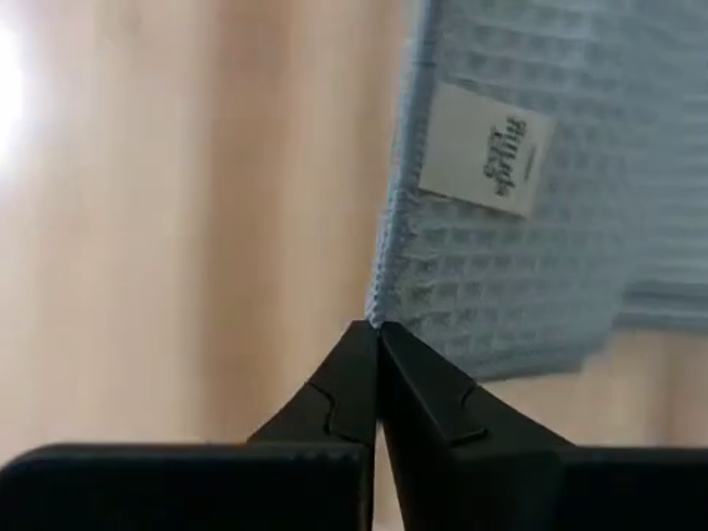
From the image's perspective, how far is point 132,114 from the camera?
214 mm

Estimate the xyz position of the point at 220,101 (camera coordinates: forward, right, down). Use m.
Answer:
(0.207, -0.059, -0.072)

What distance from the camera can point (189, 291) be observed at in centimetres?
20.7

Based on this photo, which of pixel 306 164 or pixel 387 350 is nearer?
pixel 387 350

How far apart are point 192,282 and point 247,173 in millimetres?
53

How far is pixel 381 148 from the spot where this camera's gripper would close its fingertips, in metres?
0.111

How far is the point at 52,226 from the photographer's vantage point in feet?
0.718

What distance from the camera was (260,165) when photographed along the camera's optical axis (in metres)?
0.204

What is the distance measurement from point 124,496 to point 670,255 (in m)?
0.201

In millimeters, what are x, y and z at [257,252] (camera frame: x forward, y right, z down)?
(203, -42, -5)

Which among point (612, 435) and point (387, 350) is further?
point (612, 435)

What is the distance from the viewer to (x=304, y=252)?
0.201 meters

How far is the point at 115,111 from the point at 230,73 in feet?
0.190

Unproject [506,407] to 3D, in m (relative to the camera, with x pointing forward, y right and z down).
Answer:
(0.068, 0.021, 0.020)

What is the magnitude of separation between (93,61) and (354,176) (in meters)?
0.136

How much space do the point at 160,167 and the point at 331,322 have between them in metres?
0.104

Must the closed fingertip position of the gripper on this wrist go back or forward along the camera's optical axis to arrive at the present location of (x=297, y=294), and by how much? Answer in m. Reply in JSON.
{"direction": "forward", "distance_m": 0.091}

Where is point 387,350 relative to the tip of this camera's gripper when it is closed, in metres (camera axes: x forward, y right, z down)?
(-0.020, 0.001, -0.005)

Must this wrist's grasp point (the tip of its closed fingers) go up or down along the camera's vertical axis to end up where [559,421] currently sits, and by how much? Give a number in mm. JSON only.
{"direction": "down", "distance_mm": 39}

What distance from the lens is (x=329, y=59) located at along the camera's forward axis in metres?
0.201

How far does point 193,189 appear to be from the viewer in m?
0.208

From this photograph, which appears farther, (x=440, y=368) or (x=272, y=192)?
(x=272, y=192)

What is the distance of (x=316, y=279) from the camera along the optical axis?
0.654ft

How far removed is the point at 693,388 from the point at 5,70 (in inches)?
13.01

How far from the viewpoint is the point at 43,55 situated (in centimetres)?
22.1
